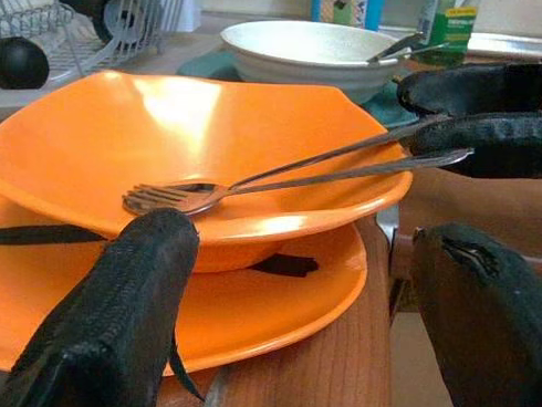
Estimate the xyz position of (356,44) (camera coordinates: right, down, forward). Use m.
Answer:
(0.083, -0.155, 0.438)

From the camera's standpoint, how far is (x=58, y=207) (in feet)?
0.438

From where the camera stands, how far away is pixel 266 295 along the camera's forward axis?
19.3 cm

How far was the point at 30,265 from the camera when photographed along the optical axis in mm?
194

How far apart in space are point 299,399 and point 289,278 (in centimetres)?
5.4

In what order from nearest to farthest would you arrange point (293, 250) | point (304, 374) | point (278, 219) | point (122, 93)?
point (278, 219) → point (304, 374) → point (293, 250) → point (122, 93)

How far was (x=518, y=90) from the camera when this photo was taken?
0.246 meters

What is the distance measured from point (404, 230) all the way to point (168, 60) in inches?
14.40

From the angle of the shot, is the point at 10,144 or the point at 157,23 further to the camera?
the point at 157,23

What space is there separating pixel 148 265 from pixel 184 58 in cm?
50.4

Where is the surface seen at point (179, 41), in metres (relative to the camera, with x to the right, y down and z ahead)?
(-0.123, -0.218, 0.601)

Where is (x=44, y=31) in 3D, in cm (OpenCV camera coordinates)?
(-28.1, -21.3, 54.7)

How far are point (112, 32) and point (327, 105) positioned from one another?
0.327 m

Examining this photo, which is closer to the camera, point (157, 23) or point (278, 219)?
point (278, 219)

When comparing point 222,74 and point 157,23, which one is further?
point 157,23

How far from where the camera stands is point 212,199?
24.2 cm

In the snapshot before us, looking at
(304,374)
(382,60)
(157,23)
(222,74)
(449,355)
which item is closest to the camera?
(449,355)

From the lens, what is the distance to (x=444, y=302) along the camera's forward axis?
86 millimetres

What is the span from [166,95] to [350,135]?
11.9cm

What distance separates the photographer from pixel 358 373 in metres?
0.180

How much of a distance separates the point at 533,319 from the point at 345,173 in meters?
0.131

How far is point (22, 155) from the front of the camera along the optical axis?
0.192 metres

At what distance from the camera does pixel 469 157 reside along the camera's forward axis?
18.2cm
